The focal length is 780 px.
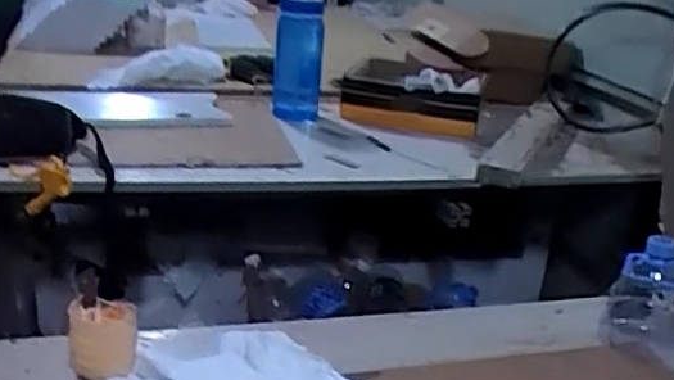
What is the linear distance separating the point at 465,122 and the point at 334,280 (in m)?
0.501

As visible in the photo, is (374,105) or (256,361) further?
(374,105)

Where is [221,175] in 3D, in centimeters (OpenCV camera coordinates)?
(-21.0, -2.7, 141.7)

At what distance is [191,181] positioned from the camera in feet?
4.547

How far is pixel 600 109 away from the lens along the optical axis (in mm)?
1982

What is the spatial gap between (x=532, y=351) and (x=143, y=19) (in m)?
1.923

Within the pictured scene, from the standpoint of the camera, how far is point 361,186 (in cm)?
154.3

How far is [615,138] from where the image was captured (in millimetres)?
1595

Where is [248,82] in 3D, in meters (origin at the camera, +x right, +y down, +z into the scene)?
(-0.232, -0.280, 2.042)

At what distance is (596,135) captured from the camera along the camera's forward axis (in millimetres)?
1675

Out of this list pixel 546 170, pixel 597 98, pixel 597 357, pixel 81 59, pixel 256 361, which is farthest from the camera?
pixel 81 59

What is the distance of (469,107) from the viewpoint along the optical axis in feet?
5.461

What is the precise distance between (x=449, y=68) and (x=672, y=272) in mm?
1263

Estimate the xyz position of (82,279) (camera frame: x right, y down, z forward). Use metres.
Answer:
(-0.607, 0.213, 1.854)

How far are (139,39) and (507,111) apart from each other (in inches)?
46.15

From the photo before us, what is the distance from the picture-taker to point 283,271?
6.067 ft

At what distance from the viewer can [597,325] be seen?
0.909 metres

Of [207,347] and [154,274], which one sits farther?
[154,274]

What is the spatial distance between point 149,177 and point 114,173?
6.3 centimetres

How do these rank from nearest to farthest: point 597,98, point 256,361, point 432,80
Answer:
1. point 256,361
2. point 432,80
3. point 597,98

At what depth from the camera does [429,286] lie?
188.6 cm

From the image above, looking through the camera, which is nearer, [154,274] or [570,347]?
[570,347]

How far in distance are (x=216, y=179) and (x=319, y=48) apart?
0.733 m
